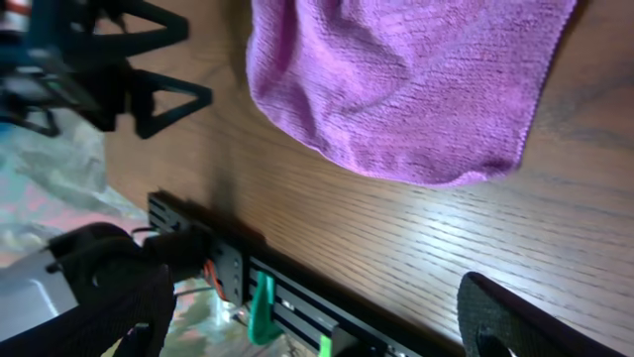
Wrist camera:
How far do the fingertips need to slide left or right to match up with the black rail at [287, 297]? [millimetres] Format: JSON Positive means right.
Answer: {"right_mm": -27}
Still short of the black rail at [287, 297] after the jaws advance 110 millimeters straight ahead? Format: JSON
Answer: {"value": true}
